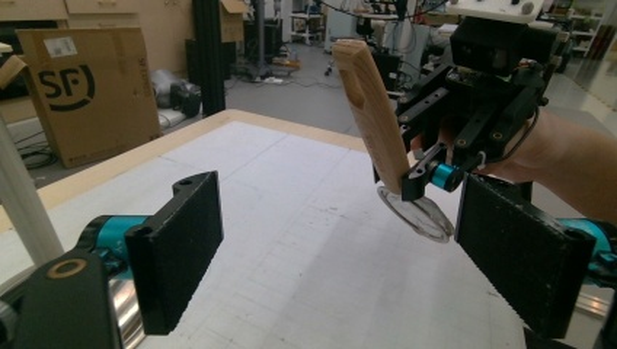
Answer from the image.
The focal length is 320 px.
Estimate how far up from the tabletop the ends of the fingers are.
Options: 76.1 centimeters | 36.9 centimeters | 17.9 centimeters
17.9 centimeters

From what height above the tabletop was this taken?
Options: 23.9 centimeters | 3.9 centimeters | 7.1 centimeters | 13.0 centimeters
23.9 centimeters

